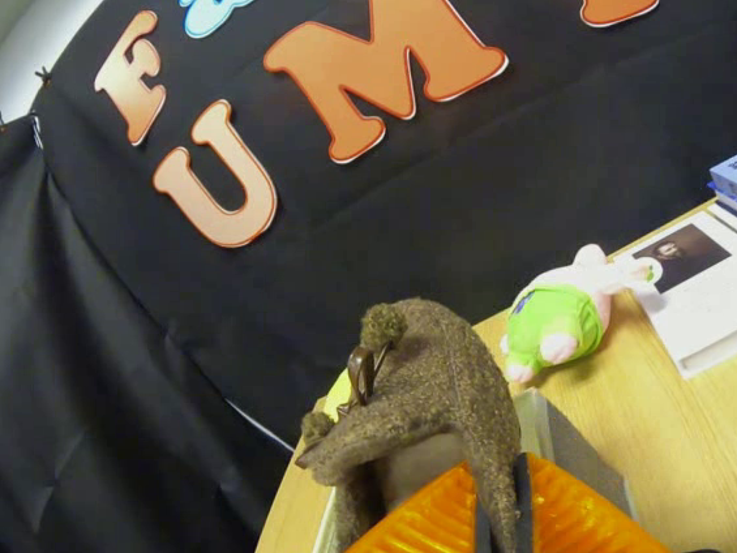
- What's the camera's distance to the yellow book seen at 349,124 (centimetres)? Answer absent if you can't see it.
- absent
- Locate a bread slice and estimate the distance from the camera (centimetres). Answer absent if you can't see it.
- absent
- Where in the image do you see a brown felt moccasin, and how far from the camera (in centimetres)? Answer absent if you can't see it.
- 428,398, 14.2 centimetres
